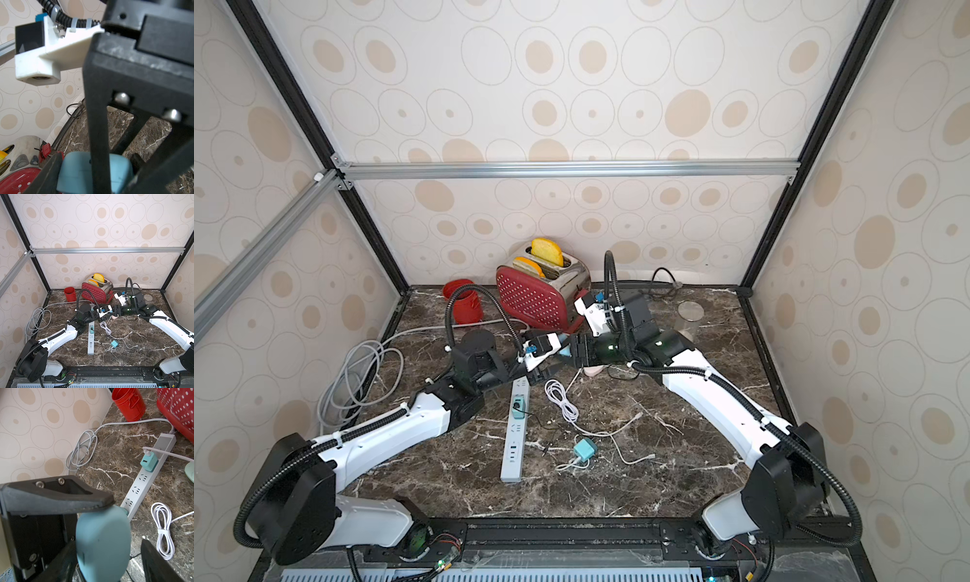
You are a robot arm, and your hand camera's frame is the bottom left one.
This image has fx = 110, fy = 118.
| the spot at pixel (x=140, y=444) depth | 399 millimeters |
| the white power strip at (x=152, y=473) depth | 303 millimeters |
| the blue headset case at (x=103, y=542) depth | 75 millimeters |
